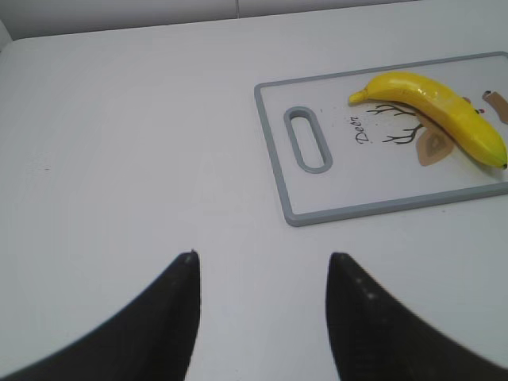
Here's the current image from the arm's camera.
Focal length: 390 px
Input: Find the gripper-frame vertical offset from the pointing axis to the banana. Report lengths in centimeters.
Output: up 0.8 cm
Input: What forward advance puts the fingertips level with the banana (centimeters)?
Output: 37.5 cm
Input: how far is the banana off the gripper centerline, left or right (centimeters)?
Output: right 18.7 cm
